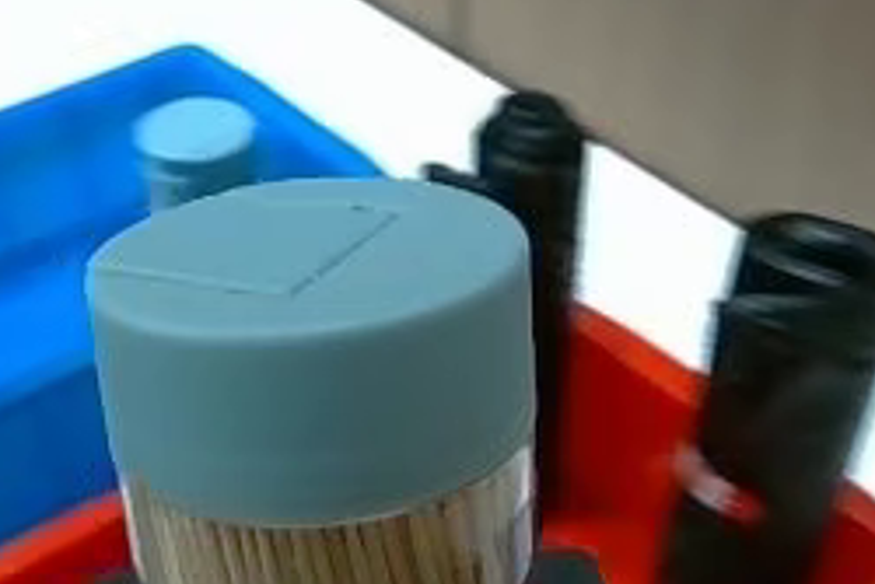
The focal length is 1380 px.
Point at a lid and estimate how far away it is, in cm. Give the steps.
Location: (306, 340)
Edges: (95, 361), (529, 341)
Size in the image = √((529 − 95)² + (361 − 341)²) = 434 px
Physical size ≈ 4.4 cm
Depth = focal length × physical size / size in the image = 1380 × 4.4 / 434 = 14.0 cm
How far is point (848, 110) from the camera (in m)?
0.570
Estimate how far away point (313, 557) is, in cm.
13.5
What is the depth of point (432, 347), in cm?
13.2
